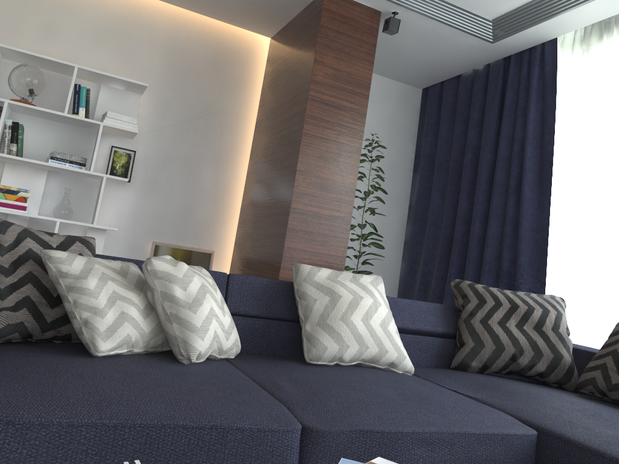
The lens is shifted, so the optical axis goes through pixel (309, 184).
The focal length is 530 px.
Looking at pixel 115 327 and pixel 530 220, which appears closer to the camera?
pixel 115 327

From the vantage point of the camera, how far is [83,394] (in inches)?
48.6

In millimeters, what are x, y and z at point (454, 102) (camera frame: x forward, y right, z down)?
(4772, 1299, -733)

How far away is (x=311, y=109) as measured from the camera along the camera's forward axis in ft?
11.6

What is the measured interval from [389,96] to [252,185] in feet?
5.61

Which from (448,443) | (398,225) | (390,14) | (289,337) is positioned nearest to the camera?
(448,443)

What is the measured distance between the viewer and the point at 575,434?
5.38 ft

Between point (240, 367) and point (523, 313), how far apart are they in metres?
1.46

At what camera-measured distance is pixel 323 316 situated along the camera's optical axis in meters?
2.13

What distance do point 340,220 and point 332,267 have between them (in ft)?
1.02

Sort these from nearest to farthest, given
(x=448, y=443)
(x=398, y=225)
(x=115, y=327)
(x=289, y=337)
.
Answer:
1. (x=448, y=443)
2. (x=115, y=327)
3. (x=289, y=337)
4. (x=398, y=225)

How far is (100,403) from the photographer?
120cm

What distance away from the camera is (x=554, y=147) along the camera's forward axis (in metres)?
3.68

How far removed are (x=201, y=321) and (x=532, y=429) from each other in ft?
3.67

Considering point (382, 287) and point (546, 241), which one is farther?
point (546, 241)

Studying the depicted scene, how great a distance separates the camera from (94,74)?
382cm

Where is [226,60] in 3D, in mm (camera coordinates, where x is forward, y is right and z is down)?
(4523, -699, -1048)

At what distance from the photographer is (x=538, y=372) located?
8.04 feet

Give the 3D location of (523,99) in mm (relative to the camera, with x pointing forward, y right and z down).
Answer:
(4020, 1613, -640)

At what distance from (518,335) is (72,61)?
139 inches

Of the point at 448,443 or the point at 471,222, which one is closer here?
the point at 448,443

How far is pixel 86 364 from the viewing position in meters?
1.47

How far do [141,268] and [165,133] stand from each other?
235 cm
